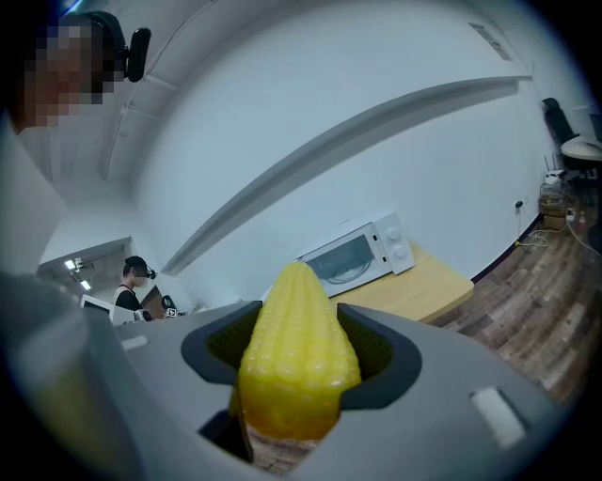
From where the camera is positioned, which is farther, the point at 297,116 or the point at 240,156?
the point at 240,156

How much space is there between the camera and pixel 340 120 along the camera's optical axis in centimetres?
61.6

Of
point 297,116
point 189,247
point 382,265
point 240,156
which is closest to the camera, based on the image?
point 382,265

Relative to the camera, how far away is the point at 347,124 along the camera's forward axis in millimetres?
660

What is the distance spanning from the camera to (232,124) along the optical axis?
771mm

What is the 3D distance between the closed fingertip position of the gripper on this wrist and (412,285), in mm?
533

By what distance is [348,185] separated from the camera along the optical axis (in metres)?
0.836

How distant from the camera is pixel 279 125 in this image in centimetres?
70.2

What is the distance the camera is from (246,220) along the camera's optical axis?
1.079 meters

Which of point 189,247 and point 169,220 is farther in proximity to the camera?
point 189,247

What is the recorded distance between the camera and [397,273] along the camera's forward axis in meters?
0.519

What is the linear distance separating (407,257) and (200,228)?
140.0cm

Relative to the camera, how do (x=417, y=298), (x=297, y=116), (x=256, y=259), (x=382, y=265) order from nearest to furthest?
(x=417, y=298), (x=382, y=265), (x=297, y=116), (x=256, y=259)

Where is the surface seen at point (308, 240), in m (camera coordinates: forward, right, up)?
(0.986, 0.049, -0.015)

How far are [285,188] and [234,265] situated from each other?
2.710ft

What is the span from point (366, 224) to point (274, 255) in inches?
29.48

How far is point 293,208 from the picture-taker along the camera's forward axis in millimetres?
959

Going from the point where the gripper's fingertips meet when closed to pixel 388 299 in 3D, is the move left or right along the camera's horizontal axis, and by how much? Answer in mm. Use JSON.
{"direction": "right", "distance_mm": 323}

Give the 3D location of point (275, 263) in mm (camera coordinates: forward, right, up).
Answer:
(1101, -204, -203)

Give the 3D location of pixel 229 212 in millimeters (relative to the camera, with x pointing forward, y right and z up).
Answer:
(1105, -593, 211)

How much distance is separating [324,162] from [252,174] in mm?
461

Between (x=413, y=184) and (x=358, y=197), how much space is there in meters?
0.370

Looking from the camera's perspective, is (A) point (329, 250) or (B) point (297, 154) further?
(B) point (297, 154)

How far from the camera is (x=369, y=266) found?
0.628 meters

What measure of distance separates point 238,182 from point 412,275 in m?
1.054

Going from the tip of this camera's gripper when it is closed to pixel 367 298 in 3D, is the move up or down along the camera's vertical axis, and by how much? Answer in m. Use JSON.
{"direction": "down", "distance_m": 0.189}

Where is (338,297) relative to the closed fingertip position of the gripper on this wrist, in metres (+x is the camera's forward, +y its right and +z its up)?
(0.520, 0.182, -0.227)
